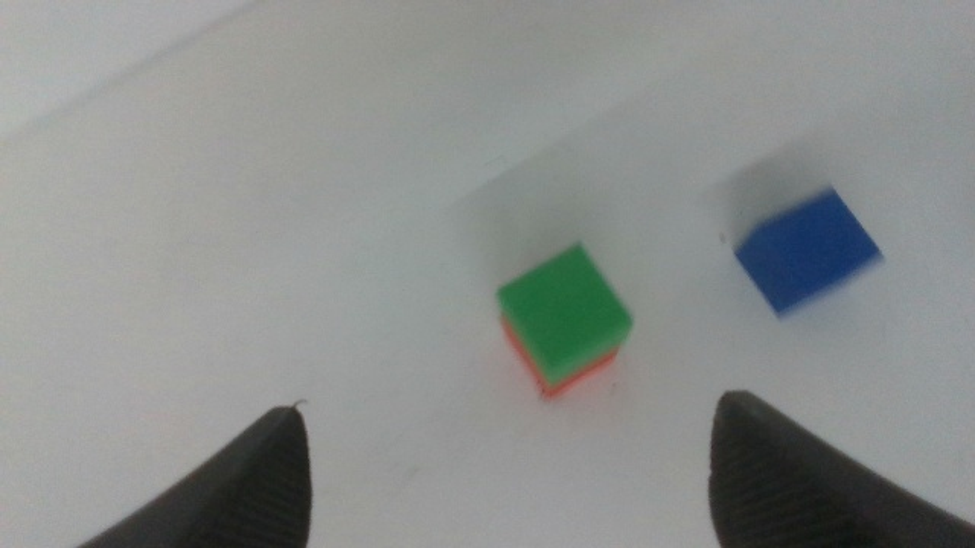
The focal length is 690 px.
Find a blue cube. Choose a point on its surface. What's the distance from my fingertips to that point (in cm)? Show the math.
Where the fingertips would meet: at (509, 453), depth ≈ 11.9 cm
Blue cube: at (811, 245), depth ≈ 38.9 cm
Forward = object depth - fingertip depth = 38.9 - 11.9 = 27.0 cm
Right of the fingertips ≈ 17.8 cm
Down from the fingertips ≈ -4.7 cm
Straight-line distance = sqrt(forward^2 + right^2 + down^2) = sqrt(27.0^2 + 17.8^2 + (-4.7)^2) = 32.7 cm
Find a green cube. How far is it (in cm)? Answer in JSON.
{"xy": [567, 320], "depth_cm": 33.0}
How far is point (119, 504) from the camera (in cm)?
42.1
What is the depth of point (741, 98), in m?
0.48
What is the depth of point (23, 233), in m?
0.48
